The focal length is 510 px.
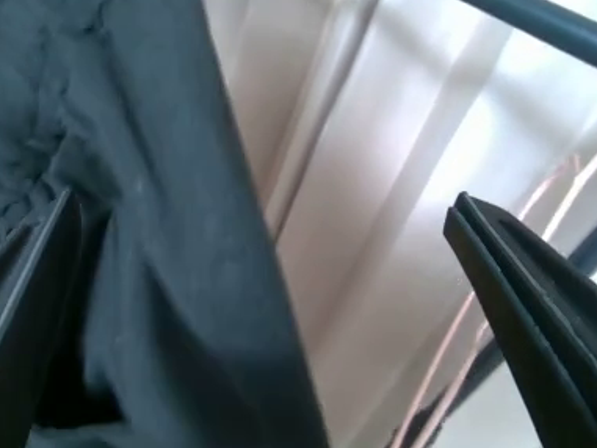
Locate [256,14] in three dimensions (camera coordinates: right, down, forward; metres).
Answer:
(-0.074, -0.352, 0.859)

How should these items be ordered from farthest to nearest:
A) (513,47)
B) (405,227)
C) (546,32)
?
(405,227) > (513,47) > (546,32)

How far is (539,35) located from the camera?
1.302 ft

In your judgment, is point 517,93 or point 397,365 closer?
point 517,93

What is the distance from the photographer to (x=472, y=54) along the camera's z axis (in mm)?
657

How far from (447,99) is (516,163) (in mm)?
119

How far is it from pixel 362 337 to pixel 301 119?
38.9 cm

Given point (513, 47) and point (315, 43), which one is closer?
point (513, 47)

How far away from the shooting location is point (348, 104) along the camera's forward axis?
79.0 centimetres

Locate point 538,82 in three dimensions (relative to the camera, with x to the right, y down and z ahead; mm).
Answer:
(268, -160, 618)

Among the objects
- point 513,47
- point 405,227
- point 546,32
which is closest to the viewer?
point 546,32

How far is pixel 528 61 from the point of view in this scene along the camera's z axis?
612mm

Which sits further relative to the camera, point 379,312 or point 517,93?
point 379,312

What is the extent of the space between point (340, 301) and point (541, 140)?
1.453ft

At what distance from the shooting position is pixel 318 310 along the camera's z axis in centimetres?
100.5

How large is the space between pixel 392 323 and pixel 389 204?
7.87 inches

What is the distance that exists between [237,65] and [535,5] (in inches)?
23.88

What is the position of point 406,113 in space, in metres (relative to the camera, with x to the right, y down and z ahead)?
(0.149, -0.156, 0.748)

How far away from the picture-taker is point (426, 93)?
2.357ft

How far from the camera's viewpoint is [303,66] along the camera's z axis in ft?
2.722

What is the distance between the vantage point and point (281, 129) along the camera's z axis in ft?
2.951

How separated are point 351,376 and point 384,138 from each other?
44.4 cm

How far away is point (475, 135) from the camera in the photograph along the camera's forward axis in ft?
2.232
